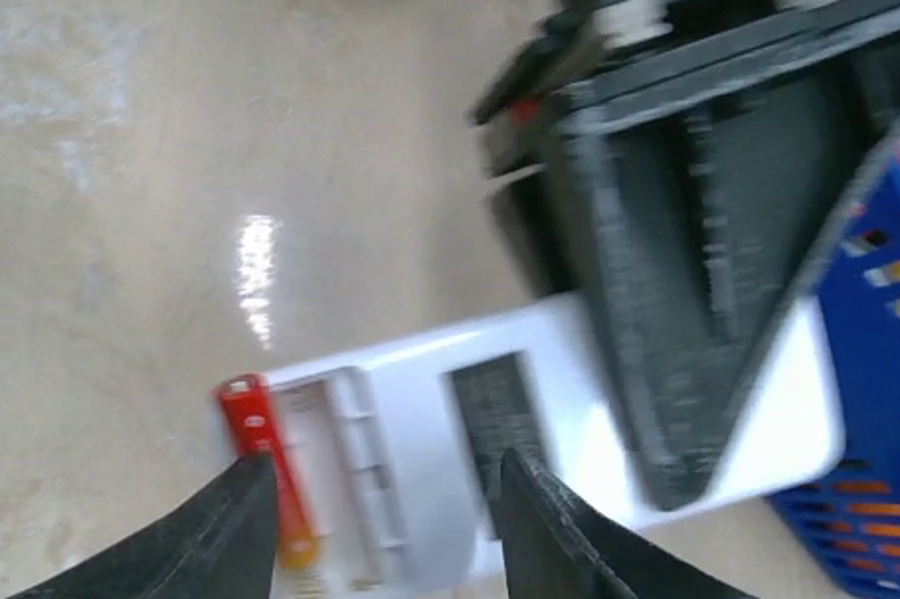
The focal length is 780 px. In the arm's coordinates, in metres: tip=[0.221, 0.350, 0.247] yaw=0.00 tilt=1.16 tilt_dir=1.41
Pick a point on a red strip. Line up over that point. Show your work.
Red strip: at (270, 435)
Spot straight below the gripper: (366, 475)
Offset right in the image: about -0.021 m
Offset up in the image: about 0.006 m
Image right, in the arm's axes = (cos(yaw), sin(yaw)) = (cos(0.00), sin(0.00)) = (1.000, 0.000)
Image up, in the arm's axes = (-sin(yaw), cos(yaw)) = (0.000, 1.000)
Move = offset right * image right + offset up * image up = -0.021 * (1.000, 0.000) + 0.006 * (0.000, 1.000) = (-0.021, 0.006) m
Target = tip + move = (0.221, 0.350) + (-0.021, 0.006) = (0.200, 0.356) m
Length of the move = sqrt((-0.021)^2 + 0.006^2) = 0.022 m
Lined up before the move (within 0.02 m)? 0.022 >= 0.02, so no
